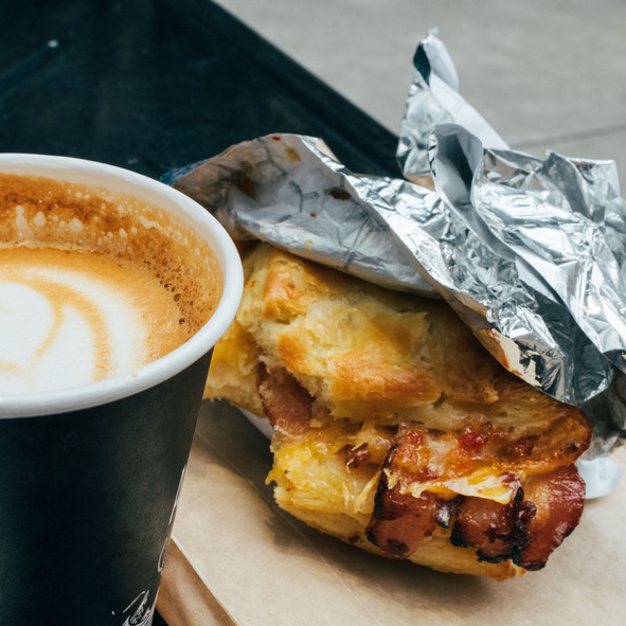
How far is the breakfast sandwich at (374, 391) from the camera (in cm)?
33.6
